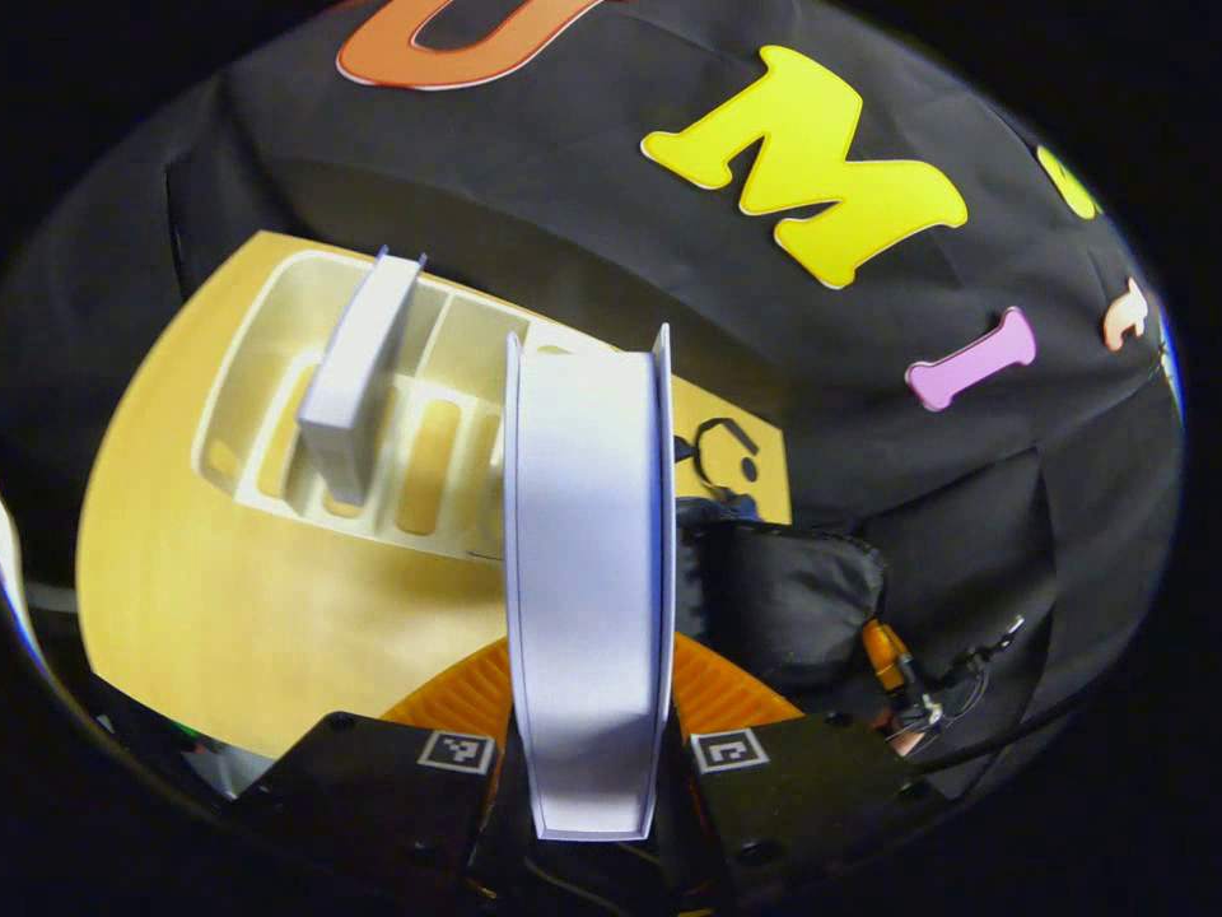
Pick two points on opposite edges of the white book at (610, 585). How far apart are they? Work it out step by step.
Actual size ≈ 4.3 cm
Opposite edges: (505, 585), (674, 585)
Size in pixels = 674 - 505 = 169 px
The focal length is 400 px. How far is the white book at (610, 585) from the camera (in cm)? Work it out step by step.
Distance = focal length · actual size / size in pixels = 400 · 4.3 / 169 = 10.2 cm
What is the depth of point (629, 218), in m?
0.391
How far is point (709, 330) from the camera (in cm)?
57.2
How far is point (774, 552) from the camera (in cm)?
45.7
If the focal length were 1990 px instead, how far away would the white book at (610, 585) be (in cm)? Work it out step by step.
Distance = focal length · actual size / size in pixels = 1990 · 4.3 / 169 = 50.6 cm
